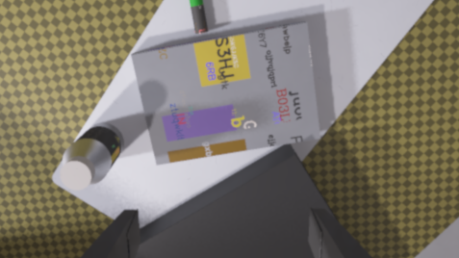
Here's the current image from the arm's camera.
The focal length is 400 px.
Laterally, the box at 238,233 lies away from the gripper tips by 0.020 m to the right.
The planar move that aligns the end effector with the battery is 0.026 m to the left and 0.091 m up.
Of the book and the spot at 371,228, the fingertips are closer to the book.
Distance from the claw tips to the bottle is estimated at 0.250 m.
